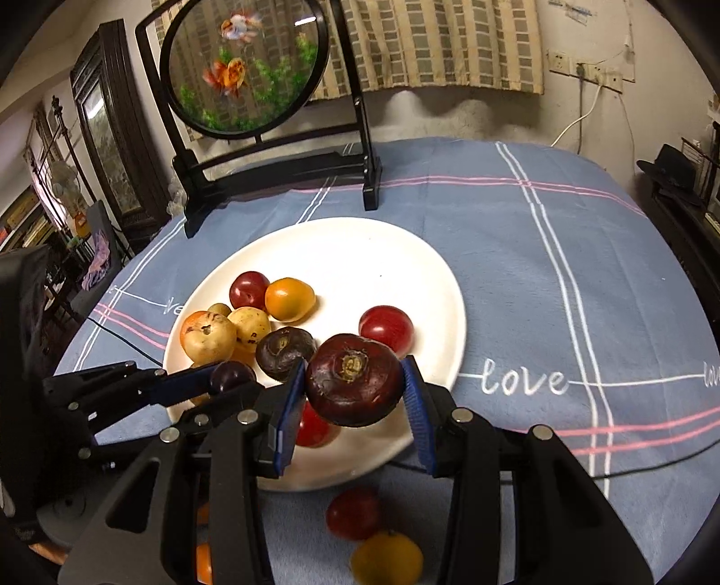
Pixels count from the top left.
Prompt: What's the camera depth reading for the spot at 441,232?
a) 19cm
b) 28cm
Response: b)

Prompt: What depth would a depth sensor at the camera report for the spot at 438,150?
a) 43cm
b) 9cm
c) 20cm
Response: a)

Prompt: If I'm looking through this camera, how far away is the spot at 234,102?
a) 52cm
b) 33cm
Response: b)

Prompt: The spot at 174,388 is how far from the camera?
a) 7cm
b) 13cm
Response: b)

Prompt: camera distance: the spot at 288,175 less than the spot at 368,180?
a) Yes
b) No
Response: b)

Prompt: Is the spot at 590,272 less than 8.7cm away from where the picture was taken?
a) Yes
b) No
Response: b)

Prompt: Estimate the true distance between the spot at 441,232 and the spot at 234,102.
a) 79cm
b) 37cm
c) 169cm
d) 17cm
Response: b)

